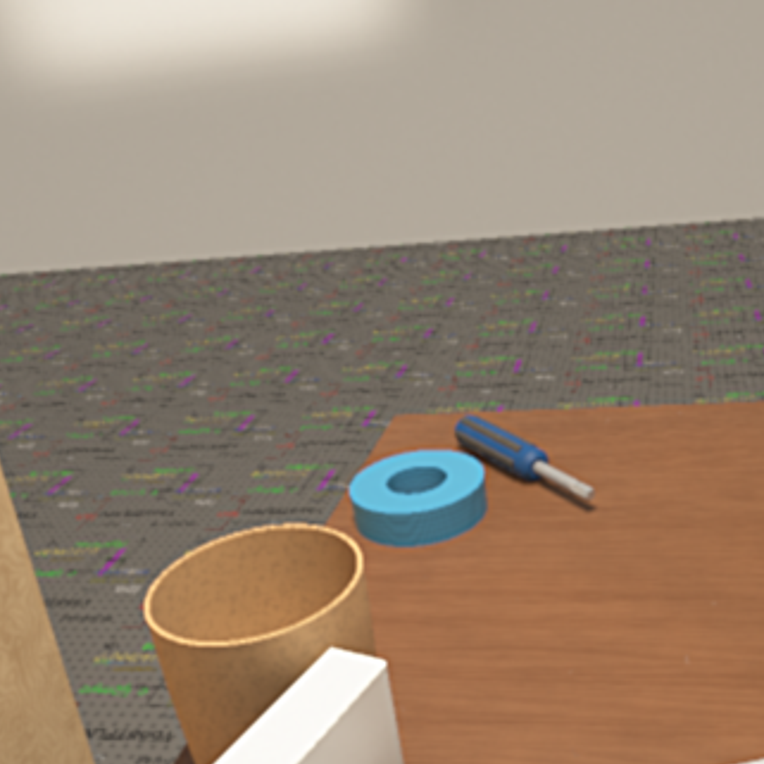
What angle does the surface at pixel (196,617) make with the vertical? 2 degrees
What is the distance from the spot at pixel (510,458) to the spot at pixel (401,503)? 74 mm
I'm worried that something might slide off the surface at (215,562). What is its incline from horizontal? 89 degrees
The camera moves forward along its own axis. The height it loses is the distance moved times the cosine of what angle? 70 degrees
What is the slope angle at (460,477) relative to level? 1 degree
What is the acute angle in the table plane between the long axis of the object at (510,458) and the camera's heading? 24 degrees
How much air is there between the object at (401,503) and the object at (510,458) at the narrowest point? 18 mm
